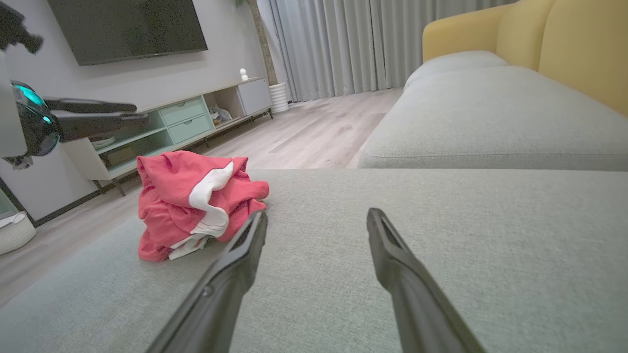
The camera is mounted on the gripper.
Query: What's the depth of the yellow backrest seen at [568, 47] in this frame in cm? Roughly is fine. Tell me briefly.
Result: Its depth is about 86 cm.
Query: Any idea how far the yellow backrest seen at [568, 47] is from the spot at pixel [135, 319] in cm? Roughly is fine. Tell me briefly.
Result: Roughly 137 cm in a straight line.
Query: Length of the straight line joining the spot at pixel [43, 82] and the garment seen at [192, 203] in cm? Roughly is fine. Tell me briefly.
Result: roughly 222 cm
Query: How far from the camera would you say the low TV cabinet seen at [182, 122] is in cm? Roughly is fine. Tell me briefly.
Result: Depth: 213 cm.
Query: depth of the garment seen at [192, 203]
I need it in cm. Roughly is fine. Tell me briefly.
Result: Estimated at 25 cm.
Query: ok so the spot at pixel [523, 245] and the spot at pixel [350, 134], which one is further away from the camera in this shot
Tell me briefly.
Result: the spot at pixel [350, 134]
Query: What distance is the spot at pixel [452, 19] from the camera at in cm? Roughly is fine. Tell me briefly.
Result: The spot at pixel [452, 19] sits about 236 cm away.
